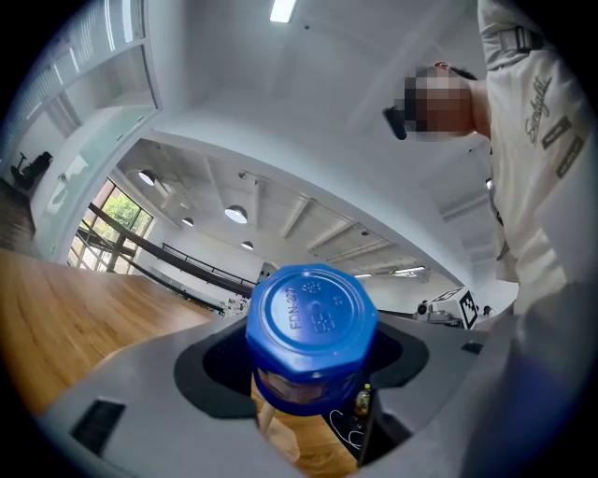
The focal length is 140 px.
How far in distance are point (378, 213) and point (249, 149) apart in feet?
5.438

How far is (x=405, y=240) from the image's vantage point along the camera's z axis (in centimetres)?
169.5

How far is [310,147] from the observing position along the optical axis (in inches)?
62.10

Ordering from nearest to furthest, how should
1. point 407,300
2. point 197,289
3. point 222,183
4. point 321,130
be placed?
point 321,130 < point 222,183 < point 407,300 < point 197,289

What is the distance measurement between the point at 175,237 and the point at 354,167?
25.702ft

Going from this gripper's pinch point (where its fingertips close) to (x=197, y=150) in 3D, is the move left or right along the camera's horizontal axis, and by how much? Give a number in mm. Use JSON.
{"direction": "left", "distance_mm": 1213}

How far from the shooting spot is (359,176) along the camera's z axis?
5.539 ft

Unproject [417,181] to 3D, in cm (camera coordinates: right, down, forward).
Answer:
(237.7, -118.8, 226.5)

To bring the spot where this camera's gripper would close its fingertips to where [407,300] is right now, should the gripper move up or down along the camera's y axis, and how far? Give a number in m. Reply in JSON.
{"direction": "down", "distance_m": 2.385}

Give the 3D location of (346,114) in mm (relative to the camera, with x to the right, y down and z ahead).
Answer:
(737, -2022, 1763)

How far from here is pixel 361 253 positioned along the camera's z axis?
5229 millimetres

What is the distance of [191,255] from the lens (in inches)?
222.21

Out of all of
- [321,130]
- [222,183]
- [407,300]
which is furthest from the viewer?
[407,300]

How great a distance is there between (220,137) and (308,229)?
178.72 inches

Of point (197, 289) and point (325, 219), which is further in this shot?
point (197, 289)

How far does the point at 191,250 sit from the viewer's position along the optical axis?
5.688 metres

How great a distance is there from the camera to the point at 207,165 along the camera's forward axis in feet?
10.216

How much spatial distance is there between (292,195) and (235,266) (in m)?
4.404

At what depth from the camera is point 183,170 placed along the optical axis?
3.652m

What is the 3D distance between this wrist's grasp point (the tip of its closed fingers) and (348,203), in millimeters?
1534

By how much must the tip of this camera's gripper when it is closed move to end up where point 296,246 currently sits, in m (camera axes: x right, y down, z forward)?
(-0.194, 0.315, 7.067)

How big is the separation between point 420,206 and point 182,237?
8.682 meters

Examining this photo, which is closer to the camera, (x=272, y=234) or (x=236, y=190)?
(x=236, y=190)

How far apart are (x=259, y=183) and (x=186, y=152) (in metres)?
2.393

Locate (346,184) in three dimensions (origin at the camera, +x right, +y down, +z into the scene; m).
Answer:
(0.541, -0.655, 1.556)

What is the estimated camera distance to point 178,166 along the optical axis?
3482mm

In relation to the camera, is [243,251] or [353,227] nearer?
[353,227]
